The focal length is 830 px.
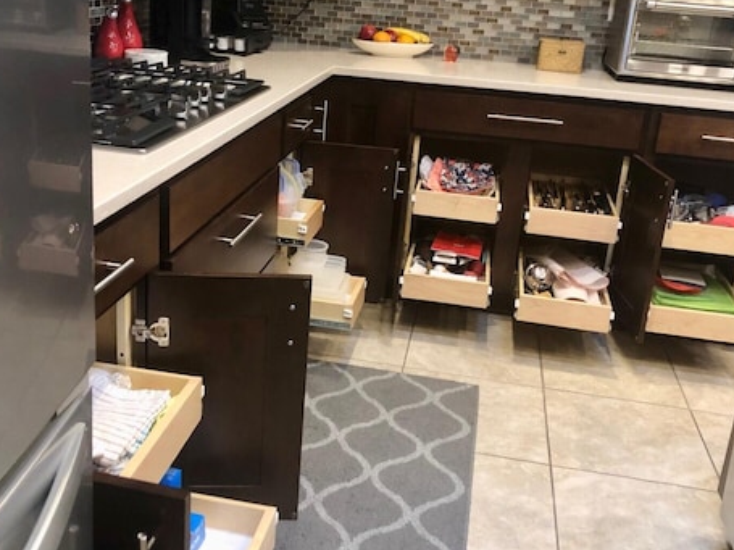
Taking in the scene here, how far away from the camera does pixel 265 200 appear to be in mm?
2073

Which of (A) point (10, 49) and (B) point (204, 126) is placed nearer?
(A) point (10, 49)

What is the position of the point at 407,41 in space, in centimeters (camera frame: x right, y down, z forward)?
(15, -84, 298)

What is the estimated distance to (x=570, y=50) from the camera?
2908mm

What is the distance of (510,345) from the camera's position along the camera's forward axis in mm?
2757

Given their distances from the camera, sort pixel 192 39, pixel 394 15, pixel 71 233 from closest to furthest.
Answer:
pixel 71 233 → pixel 192 39 → pixel 394 15

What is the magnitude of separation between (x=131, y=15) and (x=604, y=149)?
1489 mm

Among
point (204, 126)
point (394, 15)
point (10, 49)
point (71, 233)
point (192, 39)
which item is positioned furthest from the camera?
point (394, 15)

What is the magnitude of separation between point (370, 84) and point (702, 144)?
3.44 feet

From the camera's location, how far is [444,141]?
3.02m

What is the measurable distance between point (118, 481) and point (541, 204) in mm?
2113

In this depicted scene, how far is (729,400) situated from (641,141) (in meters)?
0.82

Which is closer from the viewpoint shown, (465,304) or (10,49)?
(10,49)

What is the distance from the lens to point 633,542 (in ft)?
5.99

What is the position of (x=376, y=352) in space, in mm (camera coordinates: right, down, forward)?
(30, 242, 2623)

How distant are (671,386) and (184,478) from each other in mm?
1629

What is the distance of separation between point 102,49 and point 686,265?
2051 mm

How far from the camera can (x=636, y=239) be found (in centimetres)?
254

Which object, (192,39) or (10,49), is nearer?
(10,49)

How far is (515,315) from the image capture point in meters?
2.64

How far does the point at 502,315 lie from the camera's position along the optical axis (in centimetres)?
298

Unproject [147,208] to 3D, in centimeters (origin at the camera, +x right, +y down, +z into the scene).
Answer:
(-36, -11, 134)

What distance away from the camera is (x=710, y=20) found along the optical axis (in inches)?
105
